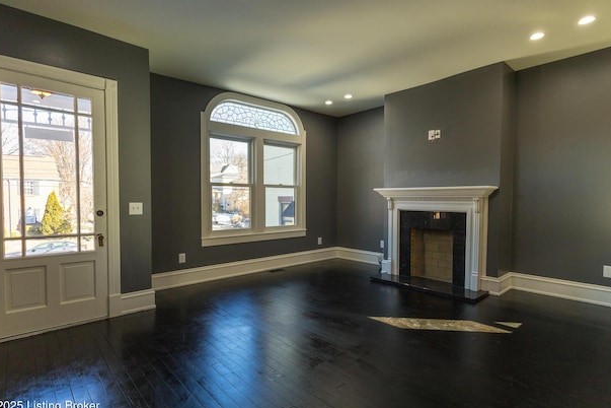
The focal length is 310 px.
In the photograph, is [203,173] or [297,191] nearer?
[203,173]

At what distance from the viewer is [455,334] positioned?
2.69 meters

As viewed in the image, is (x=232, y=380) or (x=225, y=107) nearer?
(x=232, y=380)

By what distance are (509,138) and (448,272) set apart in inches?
75.6

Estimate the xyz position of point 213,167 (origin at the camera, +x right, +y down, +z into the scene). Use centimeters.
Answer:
(-140, -54, 476)

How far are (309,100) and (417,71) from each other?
1869 mm

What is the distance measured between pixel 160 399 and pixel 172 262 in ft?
8.71

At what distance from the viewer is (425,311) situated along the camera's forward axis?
3.29 metres

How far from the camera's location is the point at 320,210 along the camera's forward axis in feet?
20.1

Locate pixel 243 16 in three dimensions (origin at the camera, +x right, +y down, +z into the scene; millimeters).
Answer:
(-550, -1667, 2819)

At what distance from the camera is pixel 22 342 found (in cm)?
263

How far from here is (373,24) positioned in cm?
292

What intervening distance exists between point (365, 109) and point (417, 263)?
2901 mm

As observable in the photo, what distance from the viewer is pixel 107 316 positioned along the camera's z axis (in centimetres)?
314

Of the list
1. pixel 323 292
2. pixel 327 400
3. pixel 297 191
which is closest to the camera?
pixel 327 400

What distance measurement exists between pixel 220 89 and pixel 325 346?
3902 millimetres

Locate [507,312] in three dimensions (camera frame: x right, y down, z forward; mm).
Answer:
(2121, 1135, 3231)

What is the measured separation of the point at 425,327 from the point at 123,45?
13.4 feet

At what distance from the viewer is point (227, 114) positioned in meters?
4.89

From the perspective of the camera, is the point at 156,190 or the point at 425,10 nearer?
the point at 425,10

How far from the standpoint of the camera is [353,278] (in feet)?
15.3

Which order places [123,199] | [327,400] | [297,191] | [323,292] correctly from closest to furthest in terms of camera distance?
1. [327,400]
2. [123,199]
3. [323,292]
4. [297,191]

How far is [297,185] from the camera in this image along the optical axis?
580 cm
